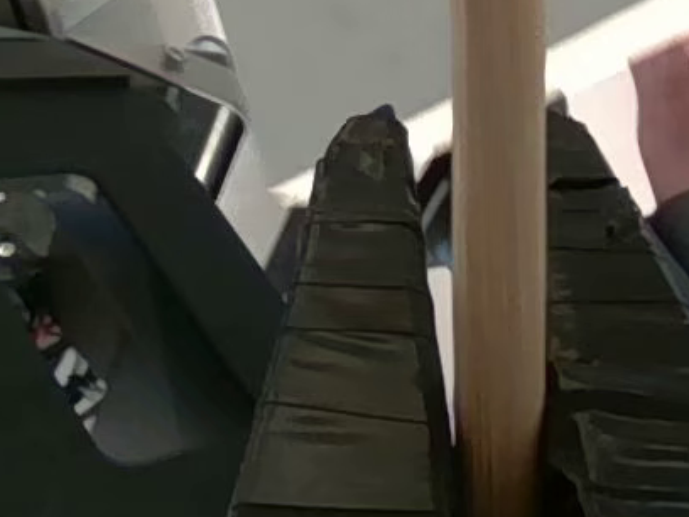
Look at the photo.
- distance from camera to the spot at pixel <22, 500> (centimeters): 32.9
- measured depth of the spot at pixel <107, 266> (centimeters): 43.1
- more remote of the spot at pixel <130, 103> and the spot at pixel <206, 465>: spot at pixel <130, 103>
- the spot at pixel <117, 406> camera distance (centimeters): 44.5
